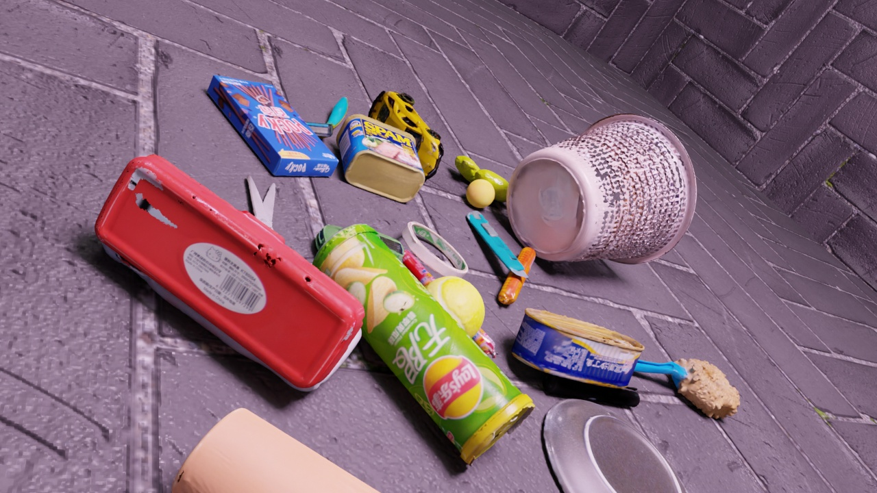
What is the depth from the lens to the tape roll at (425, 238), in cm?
70.1
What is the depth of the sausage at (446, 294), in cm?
64.3
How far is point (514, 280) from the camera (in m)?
0.768
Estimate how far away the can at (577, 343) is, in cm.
65.6
